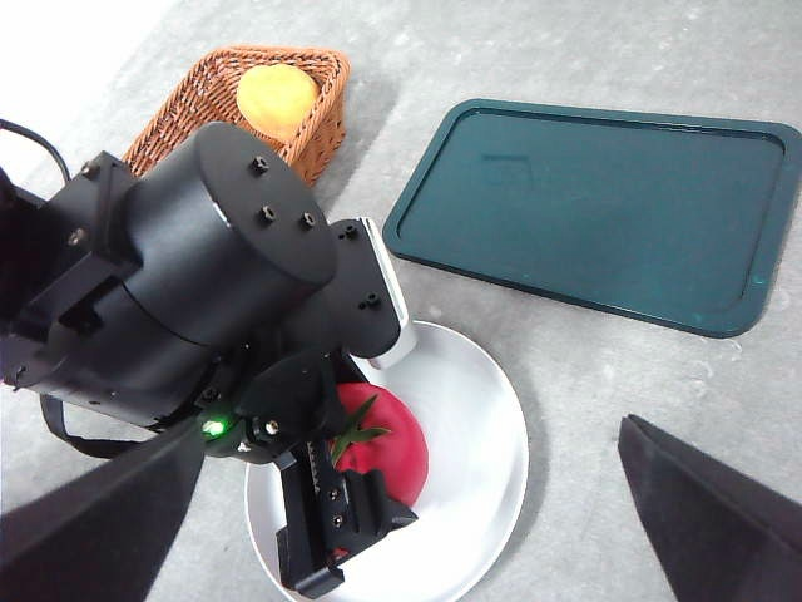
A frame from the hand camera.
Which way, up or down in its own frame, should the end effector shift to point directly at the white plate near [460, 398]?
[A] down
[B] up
[A] down

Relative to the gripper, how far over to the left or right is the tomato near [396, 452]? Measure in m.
Left: 0.008 metres.

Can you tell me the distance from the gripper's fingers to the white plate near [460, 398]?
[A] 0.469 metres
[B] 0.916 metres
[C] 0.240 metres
[C] 0.240 metres

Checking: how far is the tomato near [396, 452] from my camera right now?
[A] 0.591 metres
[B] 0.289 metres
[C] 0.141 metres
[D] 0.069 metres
[B] 0.289 metres

